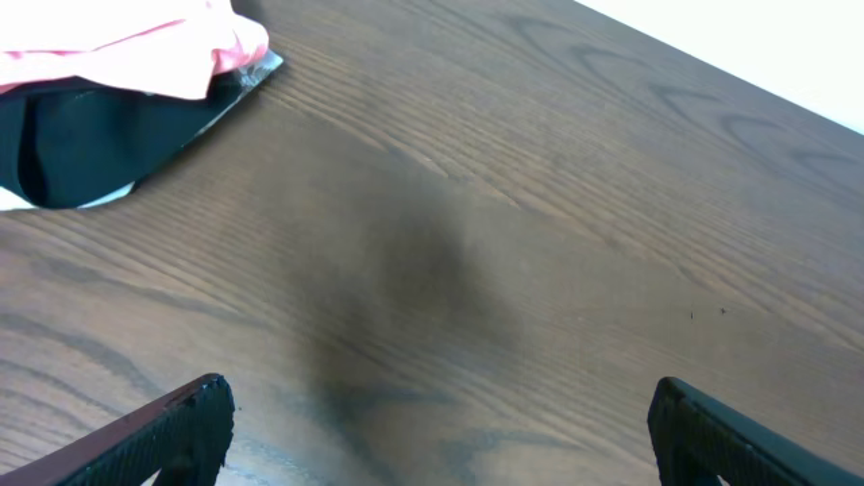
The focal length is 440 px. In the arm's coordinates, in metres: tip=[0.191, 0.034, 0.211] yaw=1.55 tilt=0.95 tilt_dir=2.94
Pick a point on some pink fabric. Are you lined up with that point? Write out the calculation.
Pink fabric: pixel (151, 46)
Going straight down, the gripper lands at: (350, 443)
Error right in the image ≈ -0.153 m
Error up in the image ≈ 0.221 m
Image right, in the arm's axes = (cos(yaw), sin(yaw)) = (cos(1.55), sin(1.55)) = (0.021, 1.000)
Image up, in the arm's axes = (-sin(yaw), cos(yaw)) = (-1.000, 0.021)
Move = error right × image right + error up × image up = -0.153 × (0.021, 1.000) + 0.221 × (-1.000, 0.021) = (-0.224, -0.148) m
Target = tip + move = (0.191, 0.034) + (-0.224, -0.148) = (-0.033, -0.114) m
Length of the move = √((-0.224)² + (-0.148)²) = 0.268 m
Lined up (within 0.02 m)? 0.268 ≥ 0.02, so no
